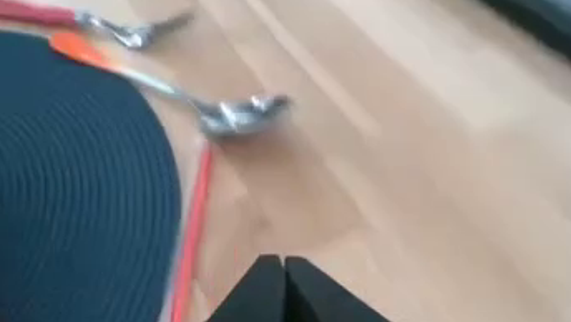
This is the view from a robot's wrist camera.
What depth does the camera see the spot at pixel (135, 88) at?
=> 36 cm
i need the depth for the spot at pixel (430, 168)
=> 32 cm
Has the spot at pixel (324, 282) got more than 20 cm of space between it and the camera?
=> no
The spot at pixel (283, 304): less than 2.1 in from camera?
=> no
